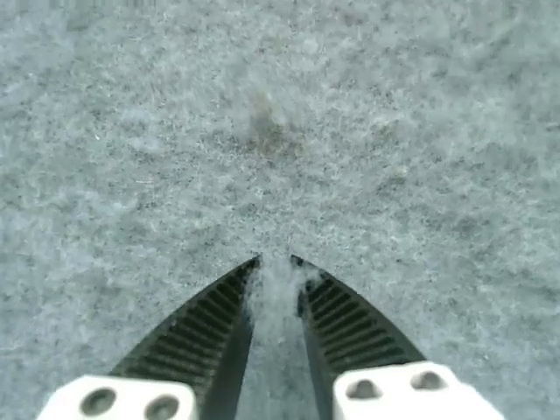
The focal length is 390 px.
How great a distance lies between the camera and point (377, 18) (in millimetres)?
145

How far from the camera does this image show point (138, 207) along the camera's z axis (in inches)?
5.68

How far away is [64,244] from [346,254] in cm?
10.3

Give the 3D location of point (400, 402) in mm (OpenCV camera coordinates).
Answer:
(22, 34, 71)

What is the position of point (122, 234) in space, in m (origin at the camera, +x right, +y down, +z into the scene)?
(-0.058, 0.009, 0.144)

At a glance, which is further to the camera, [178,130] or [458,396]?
[178,130]

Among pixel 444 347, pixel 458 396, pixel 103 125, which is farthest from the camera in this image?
pixel 103 125

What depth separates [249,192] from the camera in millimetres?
142

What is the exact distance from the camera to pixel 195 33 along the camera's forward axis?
5.94 inches

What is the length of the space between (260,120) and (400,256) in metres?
0.069

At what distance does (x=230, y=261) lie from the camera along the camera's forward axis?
0.456 feet

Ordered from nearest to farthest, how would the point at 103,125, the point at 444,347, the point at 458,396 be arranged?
the point at 458,396, the point at 444,347, the point at 103,125

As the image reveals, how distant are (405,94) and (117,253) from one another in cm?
11.8

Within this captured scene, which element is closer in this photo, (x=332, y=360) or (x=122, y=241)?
(x=332, y=360)

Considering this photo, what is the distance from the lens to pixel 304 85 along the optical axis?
14.5cm

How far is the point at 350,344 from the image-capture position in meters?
0.094

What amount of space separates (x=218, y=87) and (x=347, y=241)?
7.4 centimetres

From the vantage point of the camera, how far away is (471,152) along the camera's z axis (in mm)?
136

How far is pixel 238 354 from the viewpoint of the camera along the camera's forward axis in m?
0.107

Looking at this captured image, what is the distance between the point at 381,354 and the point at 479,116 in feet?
0.306

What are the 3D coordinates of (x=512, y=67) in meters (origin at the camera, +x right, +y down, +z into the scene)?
(0.081, -0.050, 0.138)

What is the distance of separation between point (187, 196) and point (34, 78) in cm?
8.0

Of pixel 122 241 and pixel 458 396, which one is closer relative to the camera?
pixel 458 396
